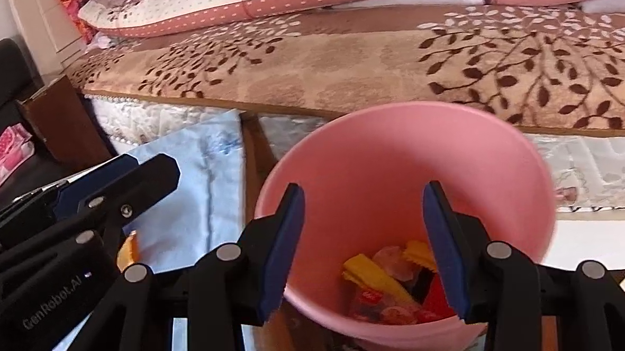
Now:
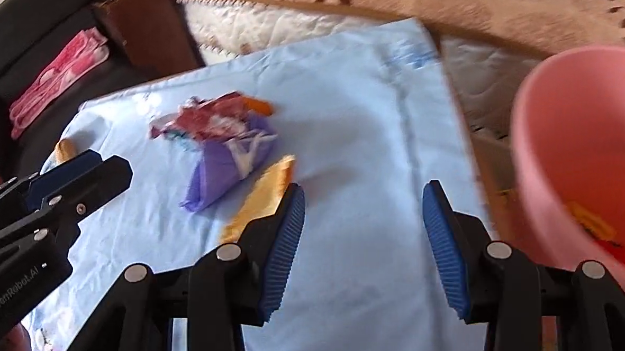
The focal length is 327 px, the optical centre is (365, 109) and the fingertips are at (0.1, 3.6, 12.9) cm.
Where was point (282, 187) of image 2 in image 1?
[132, 254]
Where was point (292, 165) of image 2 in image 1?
[135, 238]
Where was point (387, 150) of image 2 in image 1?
[197, 222]
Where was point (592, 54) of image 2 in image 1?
[364, 116]
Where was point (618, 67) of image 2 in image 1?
[395, 121]
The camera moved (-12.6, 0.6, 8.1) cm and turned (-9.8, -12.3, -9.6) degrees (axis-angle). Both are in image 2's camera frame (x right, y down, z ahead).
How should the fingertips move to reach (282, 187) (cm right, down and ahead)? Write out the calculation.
In image 1: (132, 254)
Lens distortion: too large to triangulate
Depth by eye ~ 20.4 cm
Right of the camera ~ -5.4 cm
Down from the camera ~ 5.1 cm
From the fingertips = (right, down, depth) - fingertips = (-5.4, 5.1, 20.4) - (0.1, 3.6, 12.9) = (-5.5, 1.5, 7.5) cm
If I closed now, would that point be between the fingertips? no
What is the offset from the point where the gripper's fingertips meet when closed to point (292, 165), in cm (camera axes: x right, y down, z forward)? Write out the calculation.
In image 1: (135, 238)
Lens distortion: too large to triangulate
Depth by eye ~ 21.1 cm
Right of the camera ~ -4.9 cm
Down from the camera ~ 3.8 cm
From the fingertips = (right, down, depth) - fingertips = (-4.9, 3.8, 21.1) - (0.1, 3.6, 12.9) = (-5.0, 0.2, 8.2) cm
If I closed now, would that point be between the fingertips? no
